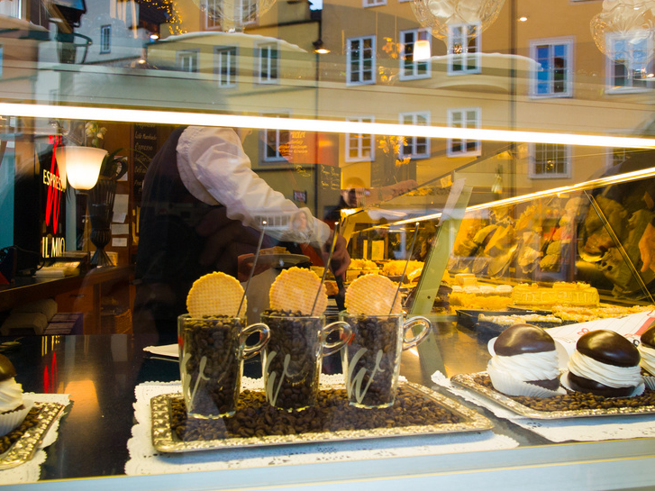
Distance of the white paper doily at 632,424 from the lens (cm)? 57.7 cm
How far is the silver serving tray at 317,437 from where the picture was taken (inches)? 20.0 in
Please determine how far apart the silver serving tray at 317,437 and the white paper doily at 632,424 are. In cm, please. 30.2 cm
